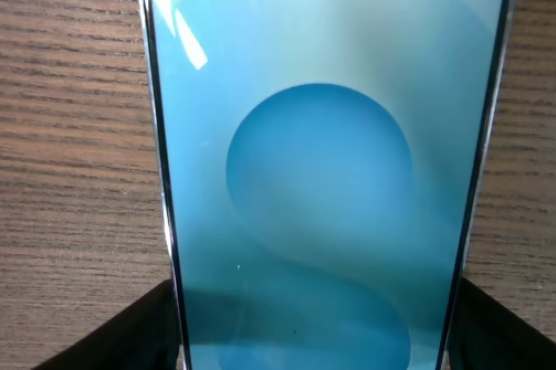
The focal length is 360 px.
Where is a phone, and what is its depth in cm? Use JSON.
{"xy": [325, 71], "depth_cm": 6.8}
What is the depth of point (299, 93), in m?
0.07
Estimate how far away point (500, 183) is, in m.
0.09
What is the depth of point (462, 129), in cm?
7.3
